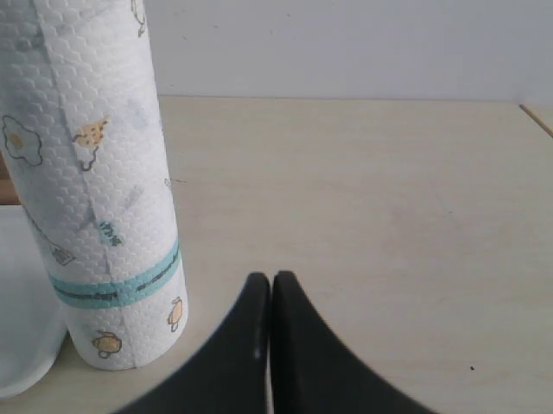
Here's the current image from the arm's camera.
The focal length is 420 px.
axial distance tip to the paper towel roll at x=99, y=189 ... 10.1 centimetres
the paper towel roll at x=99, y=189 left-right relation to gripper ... left
